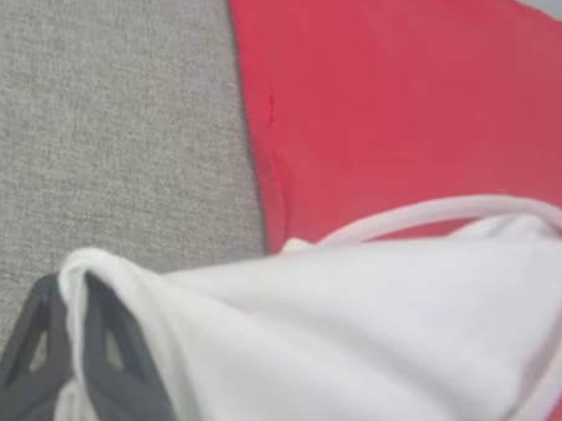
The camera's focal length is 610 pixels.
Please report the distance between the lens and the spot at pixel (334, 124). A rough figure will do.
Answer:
~226 mm.
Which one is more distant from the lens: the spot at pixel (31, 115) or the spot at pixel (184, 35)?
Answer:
The spot at pixel (184, 35).
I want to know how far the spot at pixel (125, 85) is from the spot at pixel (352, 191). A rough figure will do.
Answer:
~79 mm.
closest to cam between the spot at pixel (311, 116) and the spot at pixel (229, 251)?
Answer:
The spot at pixel (229, 251).
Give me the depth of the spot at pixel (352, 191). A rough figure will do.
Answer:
~207 mm.
